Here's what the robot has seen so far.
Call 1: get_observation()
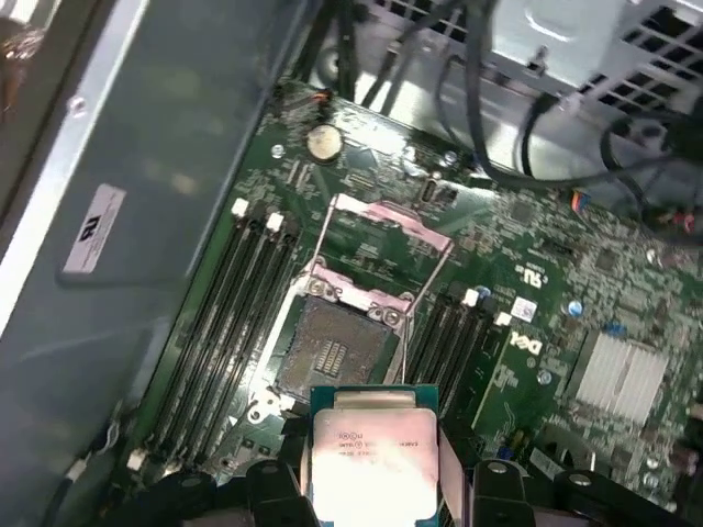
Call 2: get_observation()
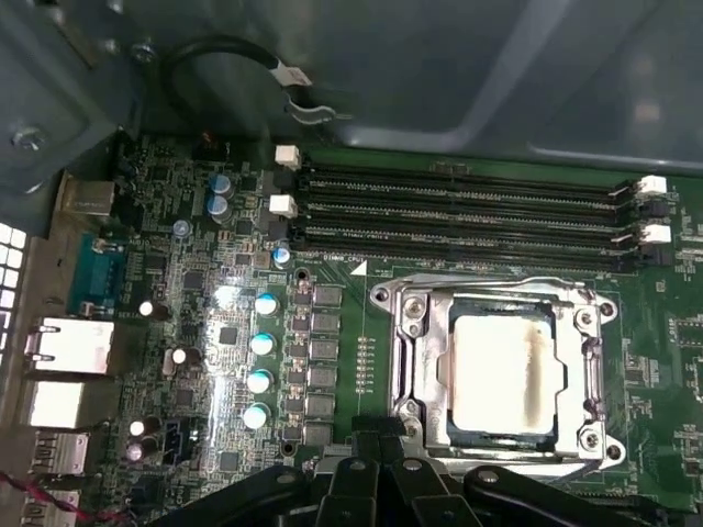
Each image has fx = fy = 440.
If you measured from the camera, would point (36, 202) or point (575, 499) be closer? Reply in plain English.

The closer one is point (575, 499).

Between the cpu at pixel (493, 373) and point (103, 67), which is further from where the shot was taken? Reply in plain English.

The cpu at pixel (493, 373) is deeper.

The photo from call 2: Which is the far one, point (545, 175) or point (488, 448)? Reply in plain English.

Point (545, 175) is the farther one.

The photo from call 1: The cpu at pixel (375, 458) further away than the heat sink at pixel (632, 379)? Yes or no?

no

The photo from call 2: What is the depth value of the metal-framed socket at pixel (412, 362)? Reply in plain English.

Approximately 0.169 m.

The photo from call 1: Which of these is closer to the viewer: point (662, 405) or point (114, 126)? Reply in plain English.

Point (114, 126) is nearer the lens.

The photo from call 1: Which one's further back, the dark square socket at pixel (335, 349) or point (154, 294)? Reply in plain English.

Farther: the dark square socket at pixel (335, 349)

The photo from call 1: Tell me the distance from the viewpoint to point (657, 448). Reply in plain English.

Roughly 0.258 m.

